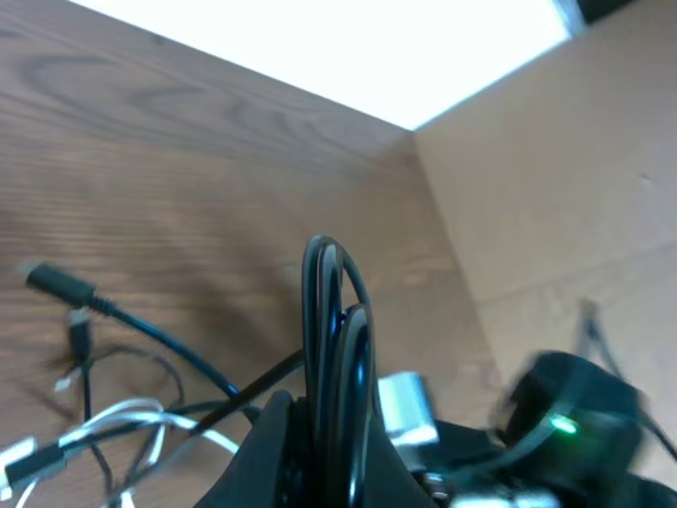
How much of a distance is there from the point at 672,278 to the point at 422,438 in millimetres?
772

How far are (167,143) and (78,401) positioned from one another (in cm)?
28.0

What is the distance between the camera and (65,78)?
16.59 inches

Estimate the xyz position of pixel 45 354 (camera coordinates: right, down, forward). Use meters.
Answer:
(-0.216, 0.075, 0.327)

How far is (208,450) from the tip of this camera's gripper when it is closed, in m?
0.35

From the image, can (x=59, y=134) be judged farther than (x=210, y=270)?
No

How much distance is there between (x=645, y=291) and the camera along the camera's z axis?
0.82 meters

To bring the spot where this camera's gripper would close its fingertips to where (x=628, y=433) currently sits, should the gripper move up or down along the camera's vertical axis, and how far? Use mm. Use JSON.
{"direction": "down", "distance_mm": 64}

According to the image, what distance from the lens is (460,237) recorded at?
1.00 m

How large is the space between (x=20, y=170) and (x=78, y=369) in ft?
0.55

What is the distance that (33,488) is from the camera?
0.29m

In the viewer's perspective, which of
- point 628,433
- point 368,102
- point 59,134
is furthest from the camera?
point 368,102

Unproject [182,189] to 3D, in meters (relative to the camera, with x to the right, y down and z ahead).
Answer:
(-0.167, -0.069, 0.484)

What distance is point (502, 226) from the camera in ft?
3.11

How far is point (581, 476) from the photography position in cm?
26.8

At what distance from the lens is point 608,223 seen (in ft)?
2.77

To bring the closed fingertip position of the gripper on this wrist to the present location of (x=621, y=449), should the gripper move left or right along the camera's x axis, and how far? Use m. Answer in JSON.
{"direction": "right", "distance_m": 0.161}

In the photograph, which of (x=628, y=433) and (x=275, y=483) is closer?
(x=275, y=483)

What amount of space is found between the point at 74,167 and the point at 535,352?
0.86 m

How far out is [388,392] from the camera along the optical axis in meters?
0.25

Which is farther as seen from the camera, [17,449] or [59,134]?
[59,134]

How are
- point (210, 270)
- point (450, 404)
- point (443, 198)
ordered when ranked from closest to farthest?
point (210, 270) < point (450, 404) < point (443, 198)

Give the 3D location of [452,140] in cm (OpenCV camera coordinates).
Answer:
(24.5, -24.7, 100.6)

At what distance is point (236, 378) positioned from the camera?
451 mm

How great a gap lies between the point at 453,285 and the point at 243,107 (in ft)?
1.80

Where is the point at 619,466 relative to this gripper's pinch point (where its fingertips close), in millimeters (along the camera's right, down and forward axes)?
(162, 85, 166)

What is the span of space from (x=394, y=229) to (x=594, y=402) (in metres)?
0.58
